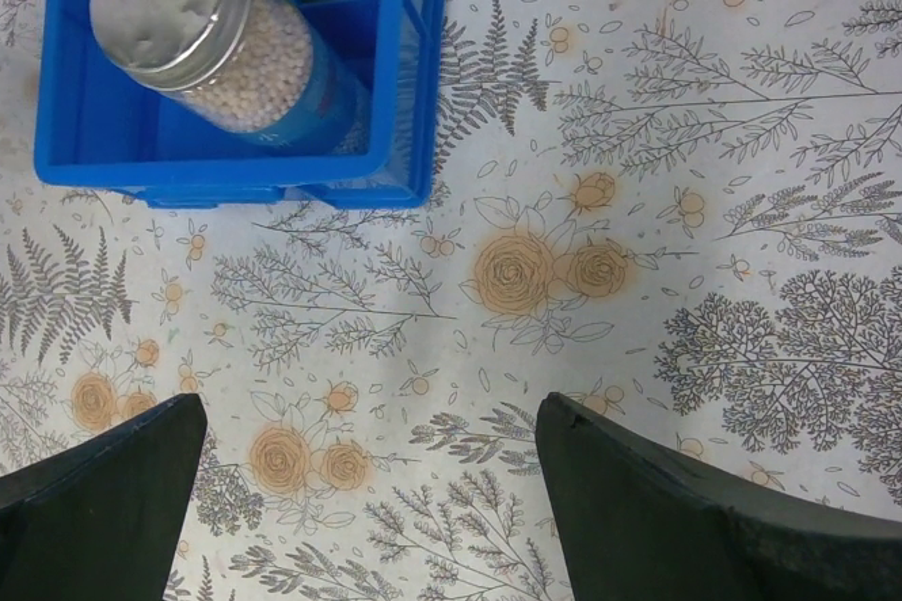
Q1. How far does the arm still need to advance before the fingertips are even with the silver-lidded jar at x=231, y=54?
A1. 11.9cm

Q2. The silver-lidded jar at x=231, y=54 is to the right of the end effector, true?
A2. nope

